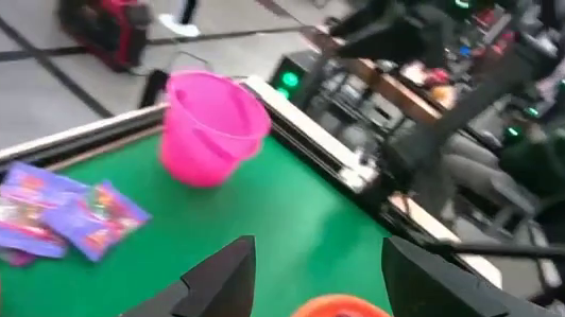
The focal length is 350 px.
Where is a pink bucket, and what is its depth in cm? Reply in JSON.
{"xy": [197, 138], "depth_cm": 43.6}
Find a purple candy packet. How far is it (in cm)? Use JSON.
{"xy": [100, 216], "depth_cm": 39.3}
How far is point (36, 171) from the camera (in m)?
0.374
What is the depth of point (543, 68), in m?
0.538
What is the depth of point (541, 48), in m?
0.528
